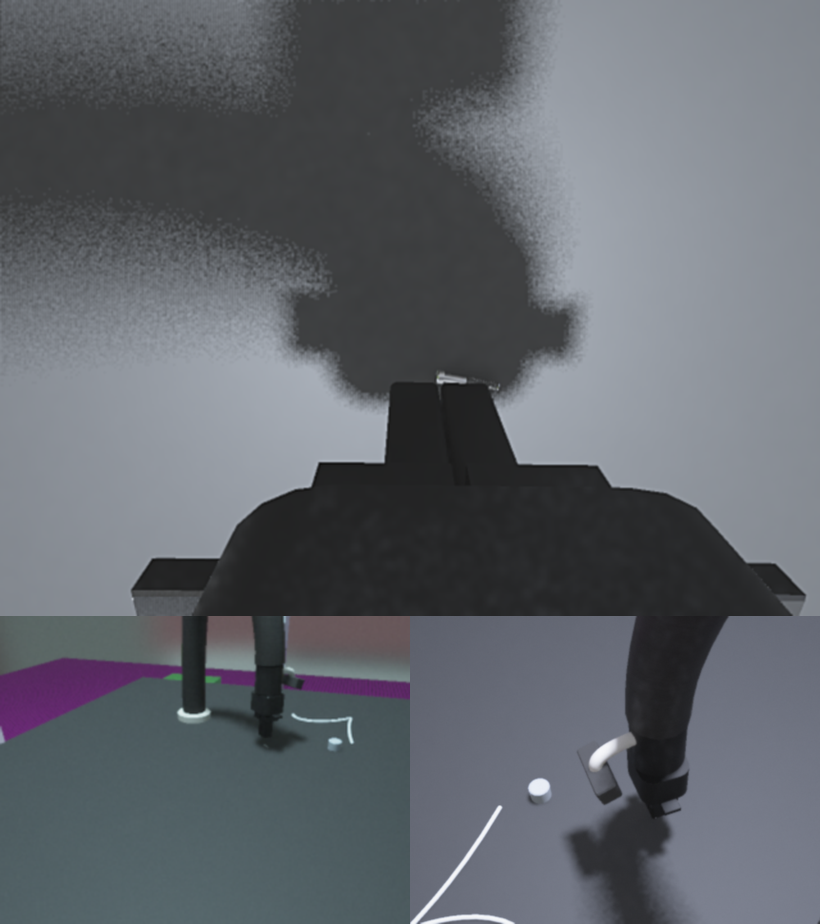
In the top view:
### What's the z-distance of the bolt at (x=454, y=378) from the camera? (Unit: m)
0.139 metres.

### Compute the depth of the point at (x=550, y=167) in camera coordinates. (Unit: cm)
12.2 centimetres.

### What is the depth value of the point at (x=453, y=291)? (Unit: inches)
5.2 inches.

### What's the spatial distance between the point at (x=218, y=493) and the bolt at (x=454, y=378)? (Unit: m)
0.102 metres.

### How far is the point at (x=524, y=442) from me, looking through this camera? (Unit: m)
0.151 metres.

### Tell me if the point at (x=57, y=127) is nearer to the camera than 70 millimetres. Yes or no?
No.

